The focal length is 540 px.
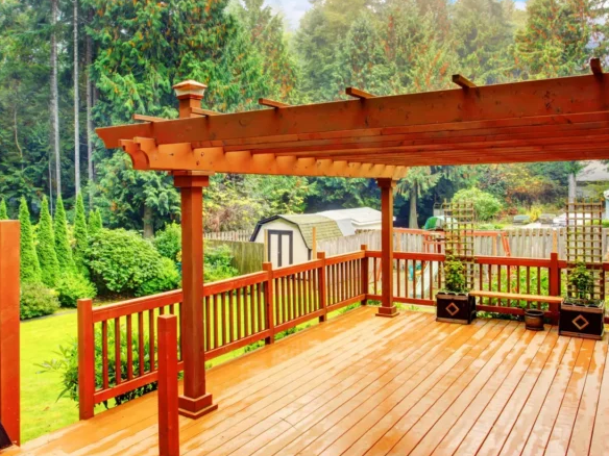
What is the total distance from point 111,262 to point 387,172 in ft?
24.3

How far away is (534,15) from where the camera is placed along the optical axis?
23.6m

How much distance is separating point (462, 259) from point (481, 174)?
20.3m

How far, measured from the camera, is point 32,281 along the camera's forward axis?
35.7 feet

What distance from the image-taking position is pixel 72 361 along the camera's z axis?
15.5 ft

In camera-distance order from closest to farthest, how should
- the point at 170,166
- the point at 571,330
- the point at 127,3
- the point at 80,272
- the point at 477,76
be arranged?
the point at 170,166
the point at 571,330
the point at 80,272
the point at 127,3
the point at 477,76

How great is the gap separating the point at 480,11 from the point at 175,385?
35654mm

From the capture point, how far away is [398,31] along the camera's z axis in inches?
1014

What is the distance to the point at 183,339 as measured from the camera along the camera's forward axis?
389 centimetres

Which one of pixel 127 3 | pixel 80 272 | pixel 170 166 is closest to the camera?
pixel 170 166

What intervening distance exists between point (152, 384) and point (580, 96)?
3610 mm

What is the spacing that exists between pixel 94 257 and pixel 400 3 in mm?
25736

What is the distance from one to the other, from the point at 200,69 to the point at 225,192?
4783 millimetres

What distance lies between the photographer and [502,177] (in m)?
25.4

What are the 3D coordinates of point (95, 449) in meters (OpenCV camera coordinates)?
(-1.26, 1.34, 3.24)

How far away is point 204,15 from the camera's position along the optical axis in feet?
62.9

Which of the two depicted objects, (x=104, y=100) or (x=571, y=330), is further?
(x=104, y=100)

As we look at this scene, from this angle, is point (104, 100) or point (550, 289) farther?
point (104, 100)

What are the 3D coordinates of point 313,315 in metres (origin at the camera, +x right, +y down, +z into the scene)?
(0.10, 1.02, 6.28)

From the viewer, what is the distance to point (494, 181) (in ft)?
84.0

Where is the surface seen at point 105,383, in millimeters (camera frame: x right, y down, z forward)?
(-1398, 1096, 3776)

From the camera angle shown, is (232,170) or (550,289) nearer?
(232,170)

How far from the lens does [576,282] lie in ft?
19.9
